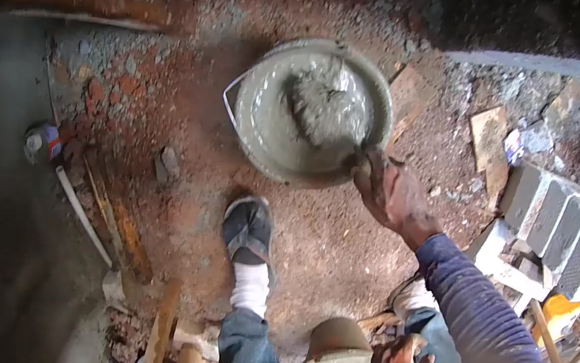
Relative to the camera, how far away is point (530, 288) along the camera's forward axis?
2.567ft

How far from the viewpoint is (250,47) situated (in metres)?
0.56

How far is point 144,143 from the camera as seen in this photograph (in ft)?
2.07

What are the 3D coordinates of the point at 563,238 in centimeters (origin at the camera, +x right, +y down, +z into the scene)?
(66.9, 11.5, 50.1)

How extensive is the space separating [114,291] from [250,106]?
0.88 m

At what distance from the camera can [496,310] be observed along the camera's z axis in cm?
26.9

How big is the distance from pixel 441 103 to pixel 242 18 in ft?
1.55

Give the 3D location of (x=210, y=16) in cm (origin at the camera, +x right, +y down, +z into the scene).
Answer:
(-16.7, -33.8, 53.2)

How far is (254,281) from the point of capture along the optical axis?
63.9cm

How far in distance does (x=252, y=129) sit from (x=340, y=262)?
1.471 feet

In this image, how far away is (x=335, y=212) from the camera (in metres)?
0.72

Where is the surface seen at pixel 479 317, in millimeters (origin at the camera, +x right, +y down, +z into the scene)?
(224, 156, 277)

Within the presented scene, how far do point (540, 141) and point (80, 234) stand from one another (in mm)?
1449

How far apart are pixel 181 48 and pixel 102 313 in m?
1.01

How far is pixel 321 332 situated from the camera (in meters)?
0.78

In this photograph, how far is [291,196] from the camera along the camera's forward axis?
0.70m

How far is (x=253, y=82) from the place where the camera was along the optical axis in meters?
0.45

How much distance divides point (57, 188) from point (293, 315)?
797 millimetres
